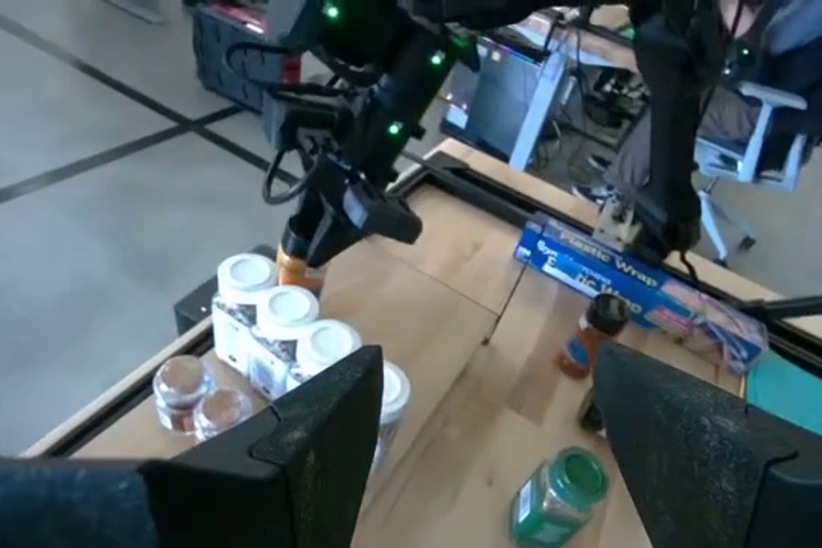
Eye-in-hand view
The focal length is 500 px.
Suppose the green-lidded jar @ (559, 497) was accidentally set down in the white-topped jar @ (288, 311)'s spot. To return it, should it go left or right in this view? right
Would a gripper moving from the white-labelled jar @ (329, 341) to the green-lidded jar @ (559, 497) need to go leftward in the frame? no
Which of the white-topped jar @ (288, 311) or the green-lidded jar @ (559, 497) survives longer if the picture is cropped upward from its bottom? the white-topped jar
Suppose you tipped the photo onto its side so its top edge faced right. Which of the green-lidded jar @ (559, 497) or the white-labelled jar @ (329, 341) would sit nearer the right edge? the white-labelled jar
